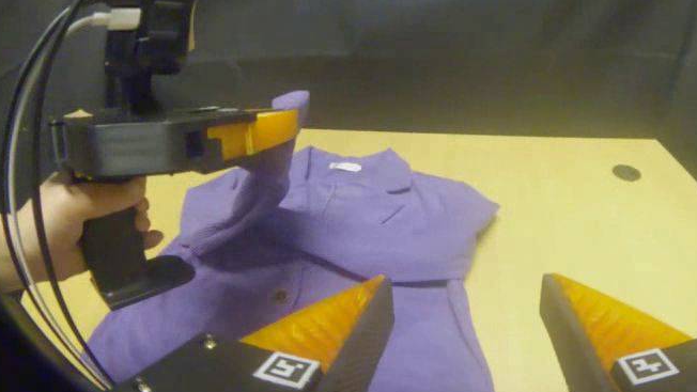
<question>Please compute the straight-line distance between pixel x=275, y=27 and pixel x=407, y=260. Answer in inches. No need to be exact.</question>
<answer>22 in</answer>
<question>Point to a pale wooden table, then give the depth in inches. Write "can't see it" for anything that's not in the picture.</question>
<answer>x=624, y=242, 13 in</answer>
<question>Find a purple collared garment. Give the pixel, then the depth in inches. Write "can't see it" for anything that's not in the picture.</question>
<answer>x=380, y=232, 17 in</answer>
